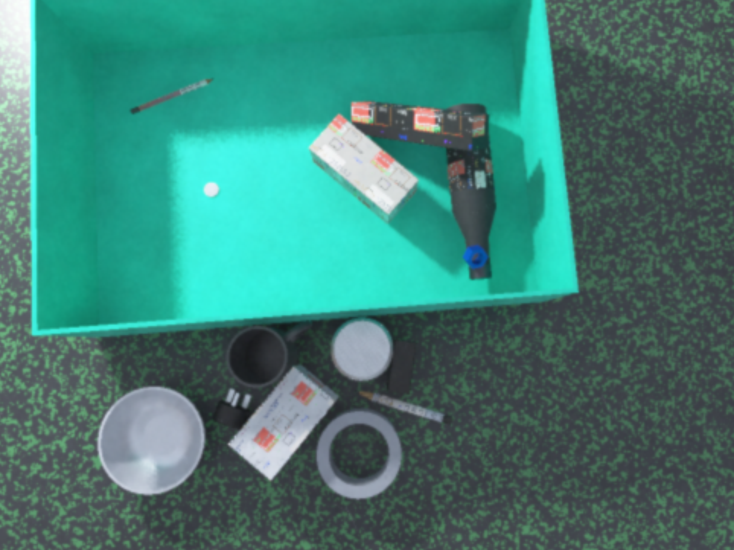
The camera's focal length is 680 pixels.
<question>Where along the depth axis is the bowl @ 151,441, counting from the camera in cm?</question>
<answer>91.0</answer>
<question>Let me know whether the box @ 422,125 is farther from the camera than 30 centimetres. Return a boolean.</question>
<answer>true</answer>
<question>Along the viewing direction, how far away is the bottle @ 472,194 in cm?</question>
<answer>87.8</answer>
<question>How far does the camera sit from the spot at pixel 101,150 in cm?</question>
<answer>95.2</answer>
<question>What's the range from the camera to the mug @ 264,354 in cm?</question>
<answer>91.9</answer>
